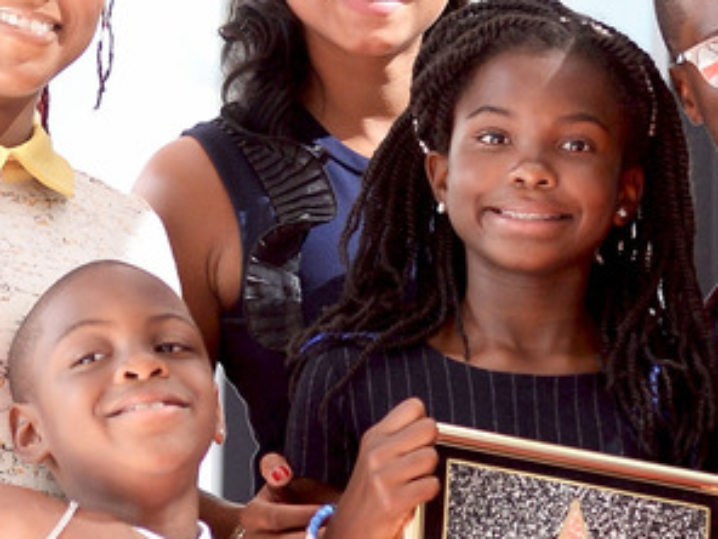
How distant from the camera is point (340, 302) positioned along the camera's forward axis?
109 inches

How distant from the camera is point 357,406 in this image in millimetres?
2609

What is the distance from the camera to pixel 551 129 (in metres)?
2.56

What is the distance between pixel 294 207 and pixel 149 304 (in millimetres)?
747

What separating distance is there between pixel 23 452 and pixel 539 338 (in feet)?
2.47

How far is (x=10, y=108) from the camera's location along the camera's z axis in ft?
7.93

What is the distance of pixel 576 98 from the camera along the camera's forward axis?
2.58 meters

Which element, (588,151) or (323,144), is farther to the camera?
(323,144)

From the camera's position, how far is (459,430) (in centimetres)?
233

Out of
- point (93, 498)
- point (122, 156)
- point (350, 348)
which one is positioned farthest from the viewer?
point (122, 156)

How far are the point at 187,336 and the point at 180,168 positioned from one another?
31.4 inches

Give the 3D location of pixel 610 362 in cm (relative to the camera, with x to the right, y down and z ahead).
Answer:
(35, 13, 262)

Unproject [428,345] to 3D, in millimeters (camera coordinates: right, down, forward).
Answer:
(98, 108, 2670)

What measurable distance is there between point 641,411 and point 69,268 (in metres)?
0.79

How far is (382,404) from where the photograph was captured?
2.60 metres

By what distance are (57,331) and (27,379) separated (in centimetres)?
7

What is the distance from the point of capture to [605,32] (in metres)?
2.71

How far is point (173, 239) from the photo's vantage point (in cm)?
302

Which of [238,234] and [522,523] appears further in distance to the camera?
[238,234]

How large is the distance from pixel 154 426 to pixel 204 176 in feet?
2.99

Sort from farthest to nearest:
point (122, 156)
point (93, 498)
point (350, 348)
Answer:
point (122, 156) → point (350, 348) → point (93, 498)

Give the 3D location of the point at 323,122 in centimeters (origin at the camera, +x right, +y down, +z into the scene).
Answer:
(-6, -25, 320)

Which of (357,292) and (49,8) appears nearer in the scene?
(49,8)
